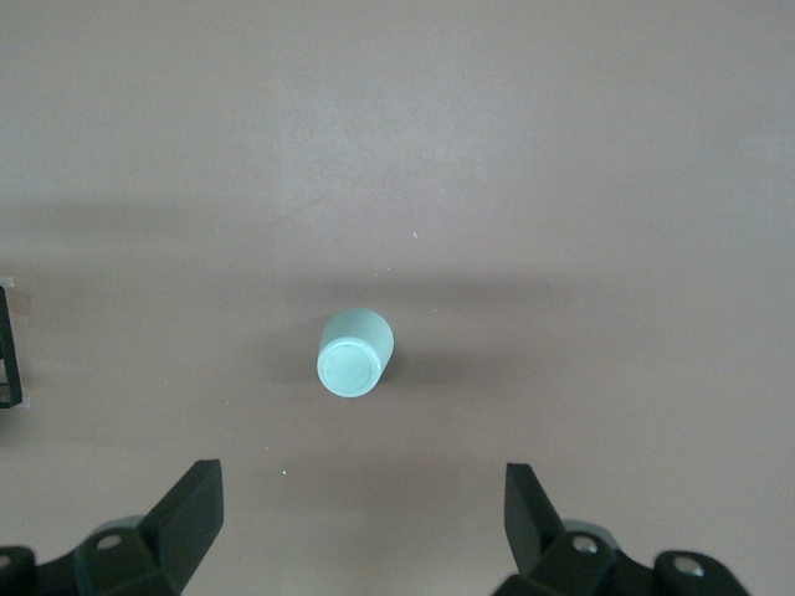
The gripper tips — how far from the light blue cup? (Unit: centimetres) A rough figure will do. Return JSON.
=> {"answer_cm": 26}
